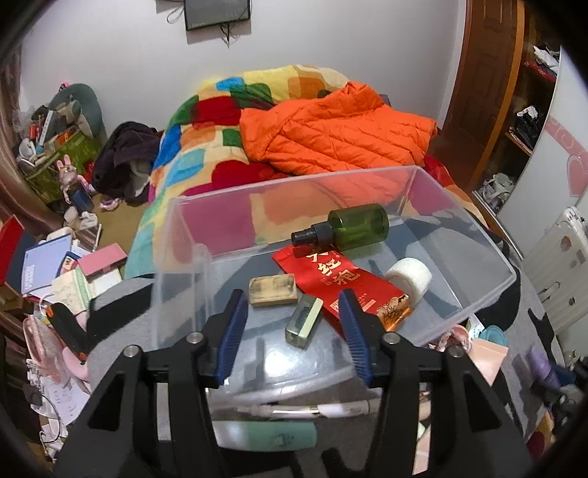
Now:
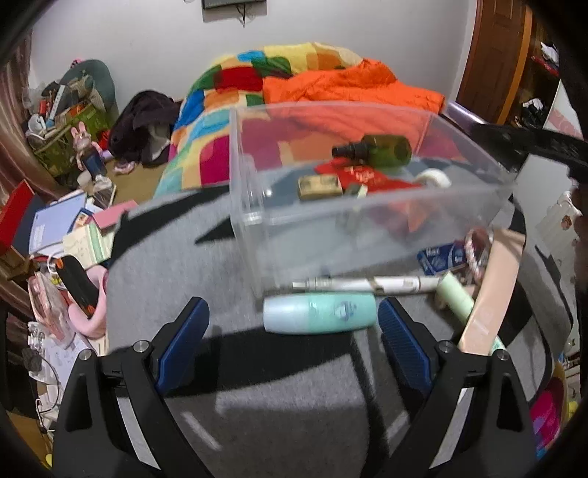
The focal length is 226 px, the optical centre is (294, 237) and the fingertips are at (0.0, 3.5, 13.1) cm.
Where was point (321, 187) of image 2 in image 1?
[273, 293]
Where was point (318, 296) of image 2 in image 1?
[259, 423]
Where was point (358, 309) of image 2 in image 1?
[296, 439]
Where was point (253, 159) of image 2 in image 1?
[206, 247]
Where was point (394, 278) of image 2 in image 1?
[340, 405]
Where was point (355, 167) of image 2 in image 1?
[319, 254]
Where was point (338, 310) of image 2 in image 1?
[276, 440]
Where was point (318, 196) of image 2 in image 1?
[269, 303]
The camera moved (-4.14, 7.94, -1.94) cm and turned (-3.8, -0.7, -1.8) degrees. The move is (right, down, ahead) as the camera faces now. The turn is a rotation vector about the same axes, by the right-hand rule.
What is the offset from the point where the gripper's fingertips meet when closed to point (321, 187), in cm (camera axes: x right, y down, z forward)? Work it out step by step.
Match in image 1: (273, 293)
Lens distortion: small
Without the rotation = (273, 293) rotated by (3.8, 0.7, 1.8) degrees = (275, 277)
Disparity in y = 277 - 187 = 90 px
Pixels from centre = 277 - 237 = 40 px
Depth = (focal length * move down - pixels from centre * move ahead) / disparity = (226 * 7.94 - 40 * (-1.94)) / 90 = (1794.44 - (-77.6)) / 90 = 1872.04 / 90 = 20.8 cm
Right of the camera = (x - centre x) * depth / focal length = (321 - 294) * 20.8 / 226 = 2.5 cm
Down from the camera = (y - centre y) * depth / focal length = (187 - 237) * 20.8 / 226 = -4.6 cm
From the fingertips = (right, down, depth) - fingertips = (2.5, -4.6, 20.8) - (0.0, 3.5, 13.1) = (2.5, -8.1, 7.7) cm
Between the fingers? no
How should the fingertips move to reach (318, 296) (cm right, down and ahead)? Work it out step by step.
Match in image 1: (259, 423)
Lens distortion: too large to triangulate
Depth: about 13.6 cm
Right of the camera = (x - centre x) * depth / focal length = (318 - 294) * 13.6 / 226 = 1.4 cm
Down from the camera = (y - centre y) * depth / focal length = (296 - 237) * 13.6 / 226 = 3.6 cm
From the fingertips = (right, down, depth) - fingertips = (1.4, 3.6, 13.6) - (0.0, 3.5, 13.1) = (1.4, 0.1, 0.5) cm
Between the fingers? yes
